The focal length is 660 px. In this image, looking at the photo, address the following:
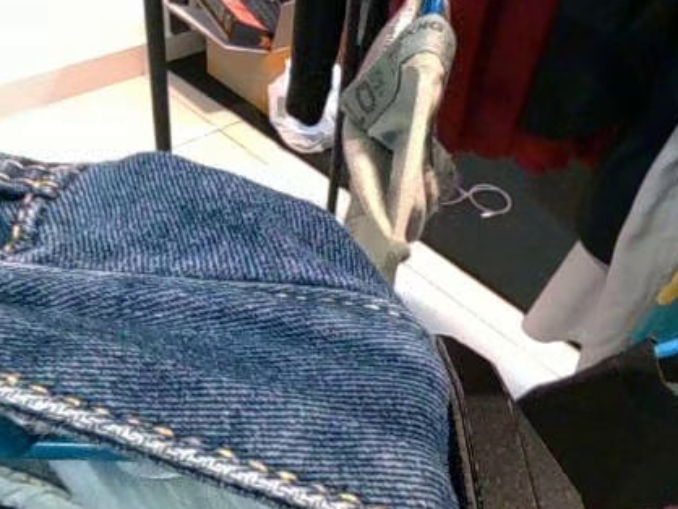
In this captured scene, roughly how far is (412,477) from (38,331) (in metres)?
0.047

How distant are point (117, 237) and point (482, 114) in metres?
0.560

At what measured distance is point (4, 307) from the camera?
0.082 meters

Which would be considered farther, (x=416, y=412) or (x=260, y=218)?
(x=260, y=218)

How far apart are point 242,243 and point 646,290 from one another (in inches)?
20.46

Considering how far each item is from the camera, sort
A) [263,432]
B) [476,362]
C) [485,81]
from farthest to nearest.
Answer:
[485,81] > [476,362] > [263,432]

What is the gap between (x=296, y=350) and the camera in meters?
0.078

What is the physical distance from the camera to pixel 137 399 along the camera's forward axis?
0.231ft

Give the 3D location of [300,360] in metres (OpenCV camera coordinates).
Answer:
(-0.004, 0.012, 0.076)

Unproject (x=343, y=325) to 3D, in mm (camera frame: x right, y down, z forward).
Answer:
(1, 9, 82)

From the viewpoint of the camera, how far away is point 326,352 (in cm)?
7.8

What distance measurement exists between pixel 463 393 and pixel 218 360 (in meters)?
0.032

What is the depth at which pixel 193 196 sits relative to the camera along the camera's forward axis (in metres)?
0.106

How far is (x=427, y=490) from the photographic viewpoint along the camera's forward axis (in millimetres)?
65

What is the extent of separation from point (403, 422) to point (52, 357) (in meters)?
0.039

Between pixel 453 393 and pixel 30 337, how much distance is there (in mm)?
52

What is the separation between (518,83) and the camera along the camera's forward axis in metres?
0.574

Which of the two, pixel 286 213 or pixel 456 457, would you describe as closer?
pixel 456 457

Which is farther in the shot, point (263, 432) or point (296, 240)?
point (296, 240)

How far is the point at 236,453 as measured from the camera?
6.4 centimetres

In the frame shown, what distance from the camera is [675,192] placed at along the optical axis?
19.28 inches

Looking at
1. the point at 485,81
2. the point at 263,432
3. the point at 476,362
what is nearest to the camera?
the point at 263,432

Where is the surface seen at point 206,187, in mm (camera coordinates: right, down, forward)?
(-21, -11, 108)
